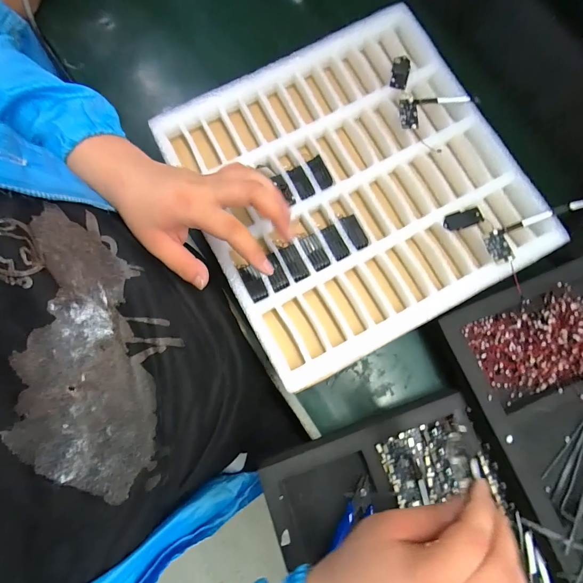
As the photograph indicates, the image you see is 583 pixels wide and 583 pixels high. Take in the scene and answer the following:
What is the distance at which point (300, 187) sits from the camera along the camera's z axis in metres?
0.35

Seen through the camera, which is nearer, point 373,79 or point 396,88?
point 396,88

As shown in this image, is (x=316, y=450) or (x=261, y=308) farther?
(x=316, y=450)

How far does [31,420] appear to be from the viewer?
0.17 metres

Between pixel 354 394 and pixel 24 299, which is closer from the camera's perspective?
pixel 24 299

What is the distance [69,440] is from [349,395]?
30.4cm

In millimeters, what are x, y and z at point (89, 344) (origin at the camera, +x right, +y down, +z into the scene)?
(-138, 36, 219)

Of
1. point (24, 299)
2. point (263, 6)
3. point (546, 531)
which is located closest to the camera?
point (24, 299)

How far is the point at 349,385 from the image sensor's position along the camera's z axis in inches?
16.12

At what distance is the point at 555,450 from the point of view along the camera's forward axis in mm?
357

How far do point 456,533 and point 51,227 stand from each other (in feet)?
1.14

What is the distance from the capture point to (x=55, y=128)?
27.7cm

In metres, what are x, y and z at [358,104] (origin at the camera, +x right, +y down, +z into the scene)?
(0.079, -0.220, 0.376)

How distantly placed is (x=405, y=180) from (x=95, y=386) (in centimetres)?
36.0

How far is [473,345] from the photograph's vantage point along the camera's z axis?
373 millimetres

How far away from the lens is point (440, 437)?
378 mm

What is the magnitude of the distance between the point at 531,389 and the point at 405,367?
13.6 centimetres

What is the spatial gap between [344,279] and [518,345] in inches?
8.60

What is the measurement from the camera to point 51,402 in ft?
0.61

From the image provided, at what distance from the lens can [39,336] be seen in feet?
0.63

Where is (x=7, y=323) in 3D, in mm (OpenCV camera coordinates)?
(-155, 17, 175)

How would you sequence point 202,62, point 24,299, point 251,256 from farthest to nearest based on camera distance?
point 202,62
point 251,256
point 24,299

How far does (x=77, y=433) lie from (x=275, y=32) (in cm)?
83.3
